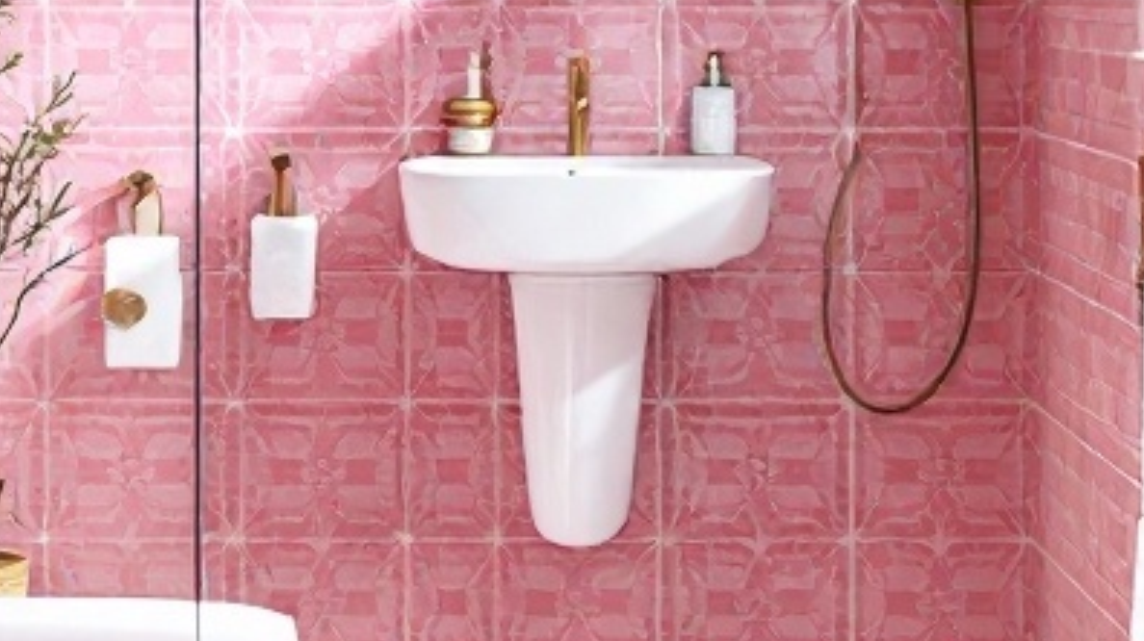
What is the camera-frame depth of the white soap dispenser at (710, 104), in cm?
380.5
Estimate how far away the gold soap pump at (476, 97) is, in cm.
381.4
